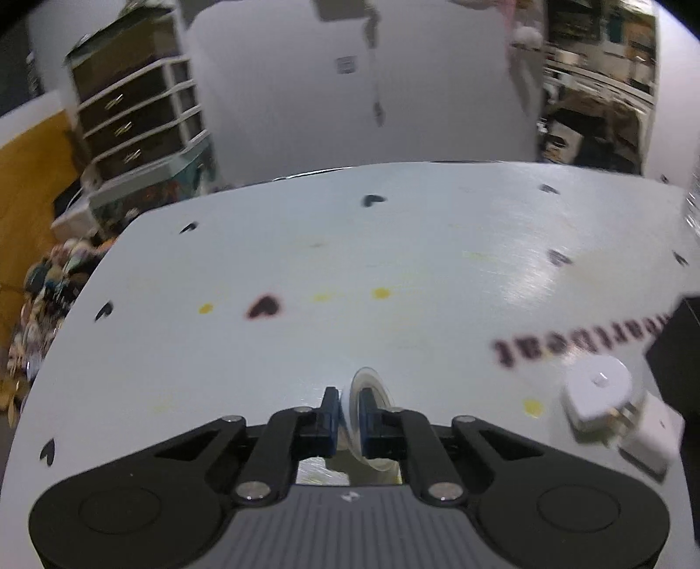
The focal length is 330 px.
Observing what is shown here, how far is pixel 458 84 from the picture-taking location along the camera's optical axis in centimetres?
79.0

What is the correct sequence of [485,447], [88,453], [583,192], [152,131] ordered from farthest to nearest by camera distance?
[152,131]
[583,192]
[88,453]
[485,447]

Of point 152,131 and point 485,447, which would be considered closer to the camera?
point 485,447

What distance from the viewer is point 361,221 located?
35.4 centimetres

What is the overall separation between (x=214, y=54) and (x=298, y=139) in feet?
1.362

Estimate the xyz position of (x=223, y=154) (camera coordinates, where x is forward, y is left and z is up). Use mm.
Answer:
(947, 426, 558)

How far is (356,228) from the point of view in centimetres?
34.6

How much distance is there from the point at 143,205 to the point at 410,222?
0.761 m

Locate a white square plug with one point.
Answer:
[647,435]

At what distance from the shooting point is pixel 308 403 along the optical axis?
0.214 metres

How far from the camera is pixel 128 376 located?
245mm

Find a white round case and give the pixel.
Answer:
(597,391)

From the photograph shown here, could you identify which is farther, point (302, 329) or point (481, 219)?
point (481, 219)

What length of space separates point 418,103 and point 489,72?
0.272 m

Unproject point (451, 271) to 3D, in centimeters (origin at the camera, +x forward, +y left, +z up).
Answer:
(28.4, -9.2, 4.3)

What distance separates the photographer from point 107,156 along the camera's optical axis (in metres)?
0.673

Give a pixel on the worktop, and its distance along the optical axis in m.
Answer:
(306,245), 0.335 m

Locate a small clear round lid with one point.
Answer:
(354,411)

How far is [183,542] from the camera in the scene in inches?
1.62

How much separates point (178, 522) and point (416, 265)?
279mm

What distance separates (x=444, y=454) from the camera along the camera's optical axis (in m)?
0.074
